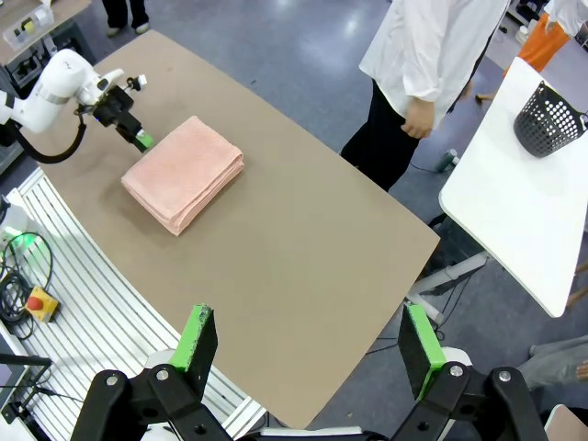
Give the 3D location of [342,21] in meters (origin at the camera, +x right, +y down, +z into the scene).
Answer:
(0.400, -1.746, 2.451)

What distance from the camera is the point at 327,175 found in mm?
843

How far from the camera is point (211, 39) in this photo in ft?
7.14

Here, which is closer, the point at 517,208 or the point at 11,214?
the point at 11,214

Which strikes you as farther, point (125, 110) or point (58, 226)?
point (58, 226)

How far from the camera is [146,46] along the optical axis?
0.95m

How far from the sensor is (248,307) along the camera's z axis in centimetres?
70.2

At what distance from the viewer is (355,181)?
0.85m

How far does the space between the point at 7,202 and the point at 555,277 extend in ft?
5.67

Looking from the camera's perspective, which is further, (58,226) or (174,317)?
(58,226)

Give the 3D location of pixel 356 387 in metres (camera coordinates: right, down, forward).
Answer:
(0.306, 0.803, 1.506)

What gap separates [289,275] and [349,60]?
208.0 cm

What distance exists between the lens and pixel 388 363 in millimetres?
1568

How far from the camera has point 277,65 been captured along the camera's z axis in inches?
84.21

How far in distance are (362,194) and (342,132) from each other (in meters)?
1.26

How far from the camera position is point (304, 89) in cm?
208.5

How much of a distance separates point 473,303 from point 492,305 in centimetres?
15.6

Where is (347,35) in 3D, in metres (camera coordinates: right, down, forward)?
(0.427, -1.554, 2.383)

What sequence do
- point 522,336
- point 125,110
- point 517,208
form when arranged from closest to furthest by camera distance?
point 125,110
point 517,208
point 522,336

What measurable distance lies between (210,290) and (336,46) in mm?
2270

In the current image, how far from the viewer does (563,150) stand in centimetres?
108.4

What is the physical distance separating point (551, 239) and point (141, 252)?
1.25 m

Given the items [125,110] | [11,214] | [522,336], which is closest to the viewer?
[125,110]
